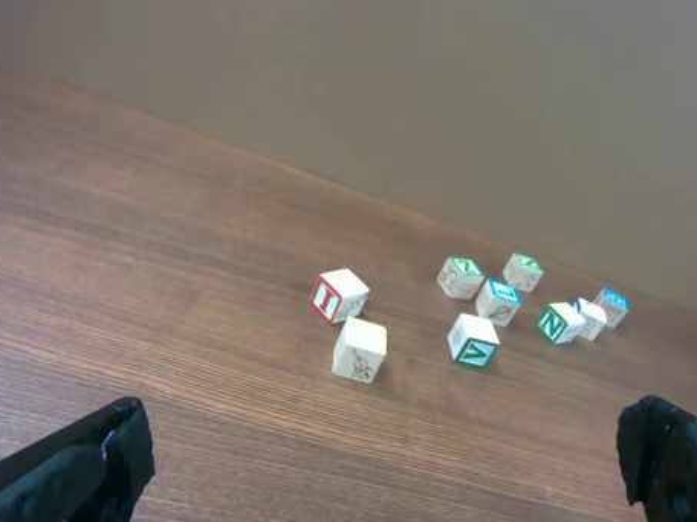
For a person standing where the camera is and facing the same way, which hand, left or right, is farther from the top cube at pixel (523, 270)?

left

If I push the top cube at pixel (523, 270) from its right side, will it move away from the centre or toward the centre of the photo?

toward the centre

Approaching the pale wooden cube at pixel (473, 339) to sweep it apart from the white cube at pixel (359, 347): come at it from the left or right, in camera terms?

left

In a depth visualization where nearer surfaces are drawn brighter, which would appear brighter, the white cube at pixel (359, 347) or the top cube at pixel (523, 270)?

the white cube

A point further along the ray from the pale wooden cube at pixel (473, 339) past the white cube at pixel (359, 347) lies on which side of the white cube at pixel (359, 347), right or left?

left

